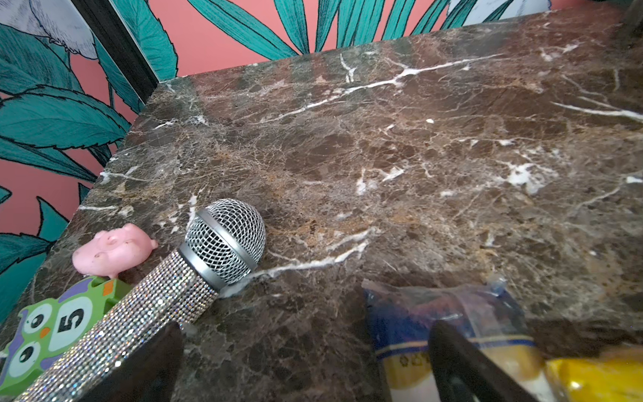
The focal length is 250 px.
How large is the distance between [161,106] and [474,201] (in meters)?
0.38

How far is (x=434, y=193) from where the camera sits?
0.20 meters

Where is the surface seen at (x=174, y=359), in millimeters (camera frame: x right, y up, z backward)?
(-52, -52, -87)

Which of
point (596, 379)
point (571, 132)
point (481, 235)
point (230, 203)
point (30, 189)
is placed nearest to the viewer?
point (596, 379)

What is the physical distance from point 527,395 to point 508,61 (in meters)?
0.32

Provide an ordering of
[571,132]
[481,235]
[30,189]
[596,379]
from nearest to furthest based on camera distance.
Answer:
1. [596,379]
2. [481,235]
3. [571,132]
4. [30,189]

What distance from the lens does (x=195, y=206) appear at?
0.720 ft

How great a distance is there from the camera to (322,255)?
180 mm

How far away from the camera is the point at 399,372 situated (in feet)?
0.38

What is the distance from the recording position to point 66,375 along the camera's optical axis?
0.378ft

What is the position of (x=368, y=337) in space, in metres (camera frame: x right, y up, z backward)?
(0.026, -0.073, -0.149)

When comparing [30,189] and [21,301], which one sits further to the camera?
[30,189]

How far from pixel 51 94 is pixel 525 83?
51.6 centimetres

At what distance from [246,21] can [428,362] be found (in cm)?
42.1

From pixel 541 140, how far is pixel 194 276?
0.899ft

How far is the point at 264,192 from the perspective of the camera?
21.8 cm

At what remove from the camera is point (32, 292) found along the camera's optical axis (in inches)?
7.41

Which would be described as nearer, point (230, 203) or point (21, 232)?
point (230, 203)

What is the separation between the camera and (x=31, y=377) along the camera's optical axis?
137 mm

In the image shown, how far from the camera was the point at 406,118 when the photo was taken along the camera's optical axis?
25.0cm

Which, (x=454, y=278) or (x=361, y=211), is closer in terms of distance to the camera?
(x=454, y=278)

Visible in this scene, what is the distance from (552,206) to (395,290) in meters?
0.13

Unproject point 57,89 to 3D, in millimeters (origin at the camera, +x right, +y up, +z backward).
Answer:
(-316, 125, -272)
